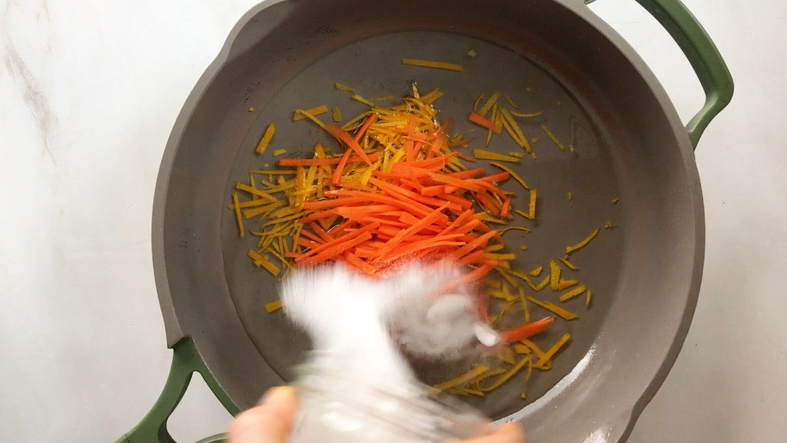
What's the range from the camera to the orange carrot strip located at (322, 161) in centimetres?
28 centimeters or so.
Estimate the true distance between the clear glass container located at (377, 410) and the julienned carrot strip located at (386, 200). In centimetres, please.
Estimated: 10 centimeters.
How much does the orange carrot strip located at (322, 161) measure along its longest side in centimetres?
I make the orange carrot strip located at (322, 161) about 5 centimeters.
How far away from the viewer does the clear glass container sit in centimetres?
Estimated at 21 centimeters.
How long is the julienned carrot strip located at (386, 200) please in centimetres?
Maybe 6 centimeters.
